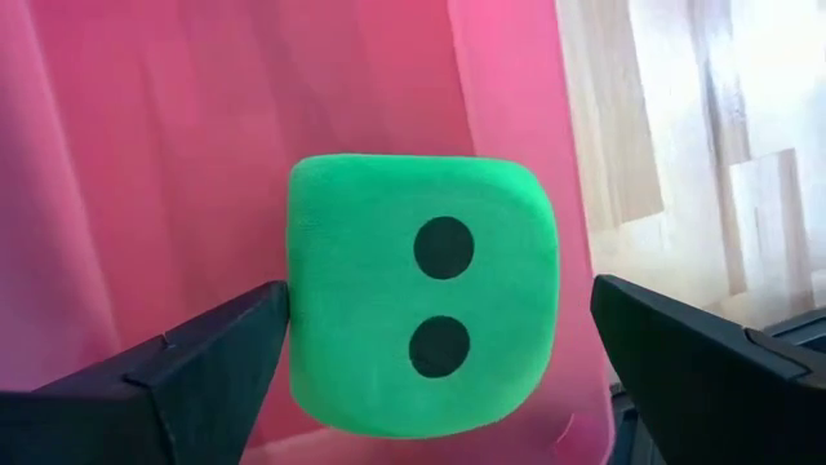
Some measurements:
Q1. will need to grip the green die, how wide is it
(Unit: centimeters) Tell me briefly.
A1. The real width of the green die is roughly 7.1 centimetres.

